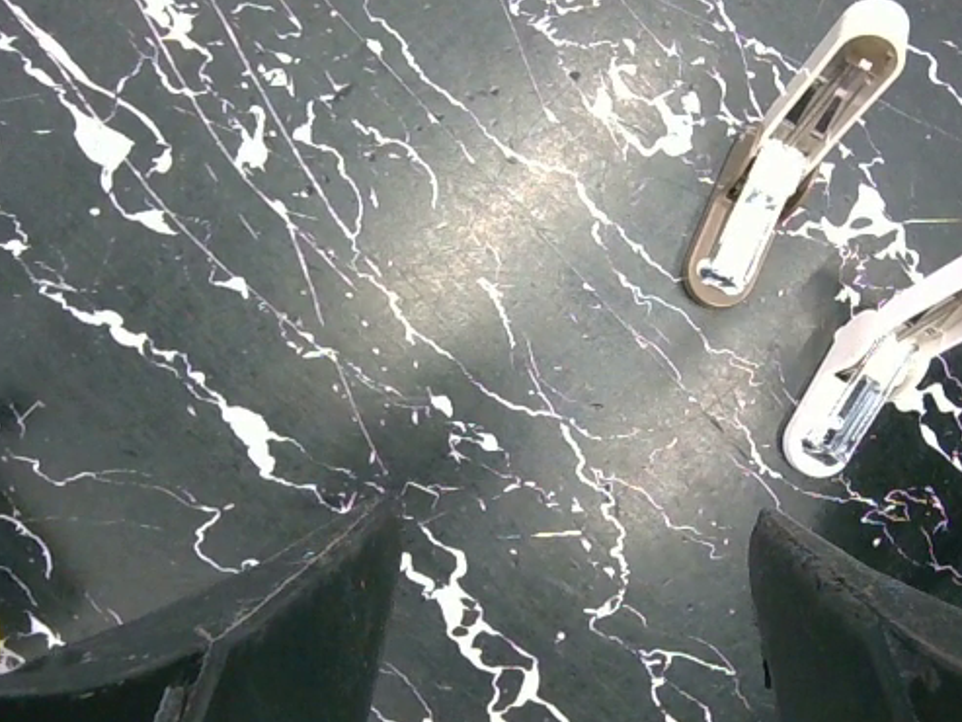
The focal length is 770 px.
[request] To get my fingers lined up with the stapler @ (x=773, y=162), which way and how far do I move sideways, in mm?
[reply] Around 70 mm to the right.
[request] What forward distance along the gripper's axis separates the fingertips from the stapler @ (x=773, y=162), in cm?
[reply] That'd be 16.7 cm.
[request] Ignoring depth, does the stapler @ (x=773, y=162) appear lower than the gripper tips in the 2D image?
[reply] No.
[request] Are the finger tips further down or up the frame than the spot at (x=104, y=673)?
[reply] The finger tips are further up in the frame.
